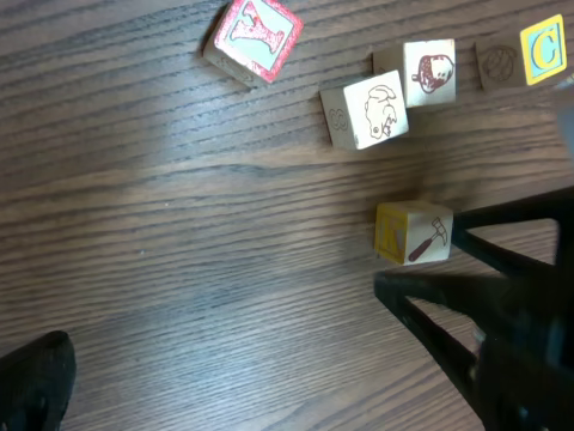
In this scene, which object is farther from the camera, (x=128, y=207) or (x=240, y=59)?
(x=128, y=207)

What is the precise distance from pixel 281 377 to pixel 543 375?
0.612 feet

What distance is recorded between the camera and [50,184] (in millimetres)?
172

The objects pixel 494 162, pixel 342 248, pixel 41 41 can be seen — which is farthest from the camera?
pixel 494 162

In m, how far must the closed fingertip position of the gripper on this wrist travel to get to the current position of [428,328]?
0.113

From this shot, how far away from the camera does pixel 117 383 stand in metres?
0.204

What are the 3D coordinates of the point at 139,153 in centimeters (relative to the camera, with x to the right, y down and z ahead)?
(-7.0, -2.9, 18.2)

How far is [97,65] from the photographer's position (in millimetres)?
168

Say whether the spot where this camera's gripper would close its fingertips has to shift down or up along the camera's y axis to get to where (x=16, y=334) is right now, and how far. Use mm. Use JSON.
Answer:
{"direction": "down", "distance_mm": 24}

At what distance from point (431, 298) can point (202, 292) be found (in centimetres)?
11.5

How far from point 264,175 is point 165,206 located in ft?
0.176

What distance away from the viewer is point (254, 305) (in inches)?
8.72

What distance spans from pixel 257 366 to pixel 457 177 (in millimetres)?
171

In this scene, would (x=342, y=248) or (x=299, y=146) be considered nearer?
(x=299, y=146)

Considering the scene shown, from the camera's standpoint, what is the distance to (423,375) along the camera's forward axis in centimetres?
28.1

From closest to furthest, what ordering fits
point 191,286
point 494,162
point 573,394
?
point 573,394 → point 191,286 → point 494,162

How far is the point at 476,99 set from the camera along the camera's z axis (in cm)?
24.2

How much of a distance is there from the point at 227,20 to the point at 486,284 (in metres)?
0.142

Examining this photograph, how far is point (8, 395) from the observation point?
0.223ft

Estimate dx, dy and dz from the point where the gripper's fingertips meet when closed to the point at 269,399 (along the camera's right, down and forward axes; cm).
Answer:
(-0.6, 8.0, 14.5)

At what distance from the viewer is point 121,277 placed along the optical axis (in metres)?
0.192

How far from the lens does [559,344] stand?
0.126 metres

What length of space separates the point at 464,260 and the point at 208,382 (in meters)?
0.184

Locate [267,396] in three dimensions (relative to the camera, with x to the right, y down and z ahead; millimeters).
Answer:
(-12, 112, 239)

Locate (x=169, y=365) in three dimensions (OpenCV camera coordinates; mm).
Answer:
(-65, 83, 212)

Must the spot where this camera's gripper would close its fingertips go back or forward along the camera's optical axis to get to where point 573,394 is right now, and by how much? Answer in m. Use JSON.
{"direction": "back", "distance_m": 0.027}

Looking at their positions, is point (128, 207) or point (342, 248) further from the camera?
point (342, 248)
